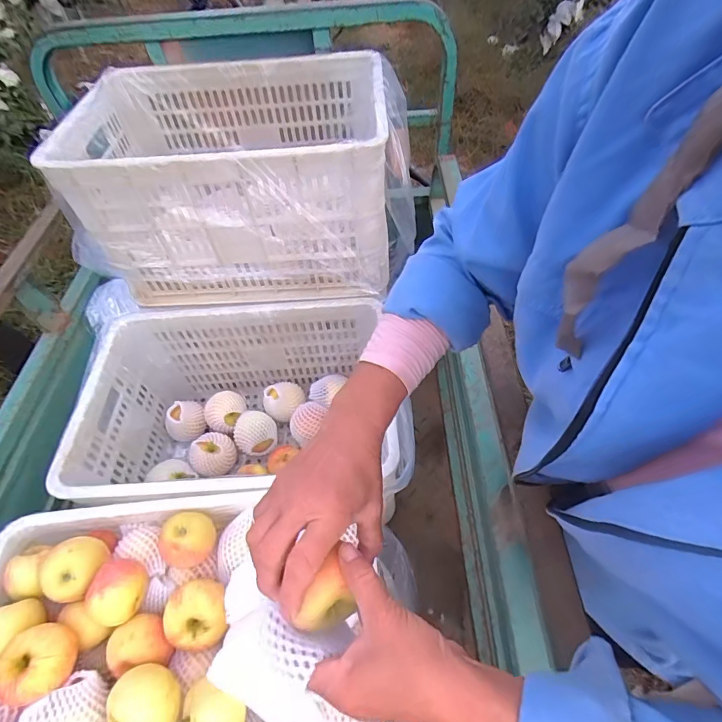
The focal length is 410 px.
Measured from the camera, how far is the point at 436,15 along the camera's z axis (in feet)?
2.54

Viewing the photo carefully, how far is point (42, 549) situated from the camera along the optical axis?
0.57 metres

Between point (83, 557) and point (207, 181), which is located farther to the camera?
point (207, 181)

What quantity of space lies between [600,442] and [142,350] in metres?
0.84

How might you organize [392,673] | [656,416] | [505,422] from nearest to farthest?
[656,416], [392,673], [505,422]

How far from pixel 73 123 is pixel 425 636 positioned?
822mm

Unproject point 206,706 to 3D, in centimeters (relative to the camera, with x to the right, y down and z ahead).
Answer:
(-16.9, 37.7, 44.9)

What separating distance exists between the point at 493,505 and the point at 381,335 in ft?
1.15

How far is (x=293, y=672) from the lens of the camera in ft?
0.93

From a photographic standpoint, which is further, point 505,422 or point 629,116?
point 505,422

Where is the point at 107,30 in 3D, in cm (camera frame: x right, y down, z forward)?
(-43.5, -56.9, 70.9)

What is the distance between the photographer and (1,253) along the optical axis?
73.04 inches

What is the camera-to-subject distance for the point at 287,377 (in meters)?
1.00

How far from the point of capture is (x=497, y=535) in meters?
0.56

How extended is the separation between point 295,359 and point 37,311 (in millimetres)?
509

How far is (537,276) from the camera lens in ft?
0.90

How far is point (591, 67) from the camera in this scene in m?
0.22

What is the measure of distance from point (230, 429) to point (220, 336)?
212 millimetres

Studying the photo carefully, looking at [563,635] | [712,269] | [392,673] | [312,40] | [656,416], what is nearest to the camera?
[712,269]

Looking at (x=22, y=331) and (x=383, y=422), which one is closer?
(x=383, y=422)

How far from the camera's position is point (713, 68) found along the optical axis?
0.17 m

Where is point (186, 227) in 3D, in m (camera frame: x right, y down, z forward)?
(-0.291, -0.222, 0.686)

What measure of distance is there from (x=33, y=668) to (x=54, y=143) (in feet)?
2.28
